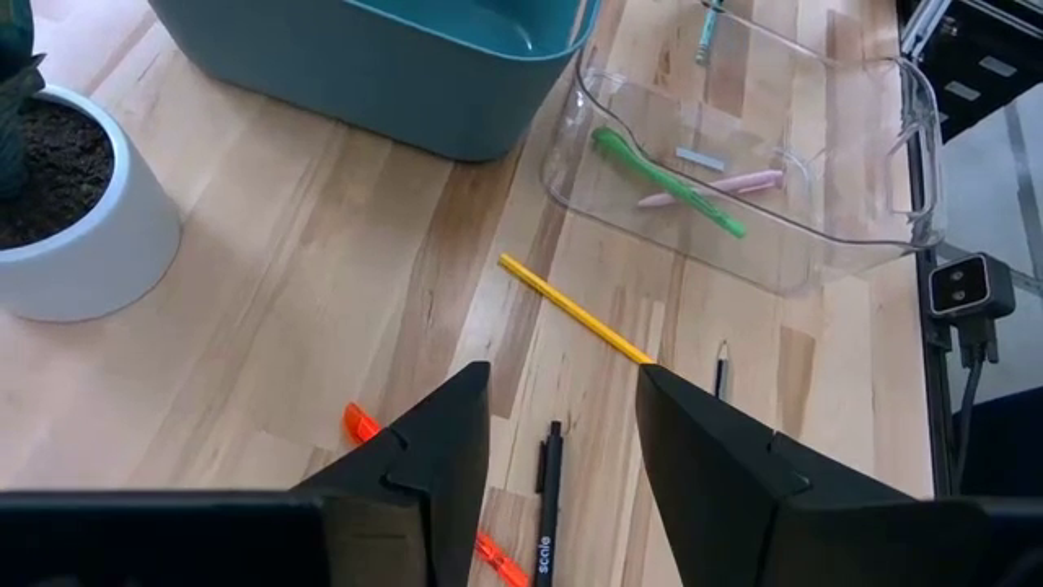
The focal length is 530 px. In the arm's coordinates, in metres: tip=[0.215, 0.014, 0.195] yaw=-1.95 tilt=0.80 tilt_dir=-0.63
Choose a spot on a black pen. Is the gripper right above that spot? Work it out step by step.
Black pen: at (551, 449)
Where the gripper would land: (450, 480)
Error right in the image ≈ 0.058 m
Error up in the image ≈ 0.019 m
Image right, in the arm's axes = (cos(yaw), sin(yaw)) = (cos(-1.95), sin(-1.95)) = (-0.370, -0.929)
Image up, in the arm's axes = (-sin(yaw), cos(yaw)) = (0.929, -0.370)
Move = error right * image right + error up * image up = 0.058 * (-0.370, -0.929) + 0.019 * (0.929, -0.370) = (-0.004, -0.061) m
Goal = tip + move = (0.215, 0.014) + (-0.004, -0.061) = (0.211, -0.047) m
Distance to move = sqrt((-0.004)^2 + (-0.061)^2) = 0.061 m
Lined up (within 0.02 m)? 0.061 >= 0.02, so no
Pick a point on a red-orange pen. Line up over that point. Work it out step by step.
Red-orange pen: at (360, 424)
Where the gripper would land: (450, 480)
Error right in the image ≈ -0.052 m
Error up in the image ≈ 0.028 m
Image right, in the arm's axes = (cos(yaw), sin(yaw)) = (cos(-1.95), sin(-1.95)) = (-0.370, -0.929)
Image up, in the arm's axes = (-sin(yaw), cos(yaw)) = (0.929, -0.370)
Move = error right * image right + error up * image up = -0.052 * (-0.370, -0.929) + 0.028 * (0.929, -0.370) = (0.045, 0.038) m
Goal = tip + move = (0.215, 0.014) + (0.045, 0.038) = (0.260, 0.052) m
Distance to move = sqrt(0.045^2 + 0.038^2) = 0.059 m
Lined up to begin with (within 0.02 m)? 0.059 >= 0.02, so no
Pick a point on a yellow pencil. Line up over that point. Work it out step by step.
Yellow pencil: at (512, 266)
Where the gripper would land: (450, 480)
Error right in the image ≈ 0.033 m
Error up in the image ≈ 0.137 m
Image right, in the arm's axes = (cos(yaw), sin(yaw)) = (cos(-1.95), sin(-1.95)) = (-0.370, -0.929)
Image up, in the arm's axes = (-sin(yaw), cos(yaw)) = (0.929, -0.370)
Move = error right * image right + error up * image up = 0.033 * (-0.370, -0.929) + 0.137 * (0.929, -0.370) = (0.115, -0.081) m
Goal = tip + move = (0.215, 0.014) + (0.115, -0.081) = (0.330, -0.067) m
Distance to move = sqrt(0.115^2 + (-0.081)^2) = 0.141 m
Lined up to begin with (within 0.02 m)? 0.141 >= 0.02, so no
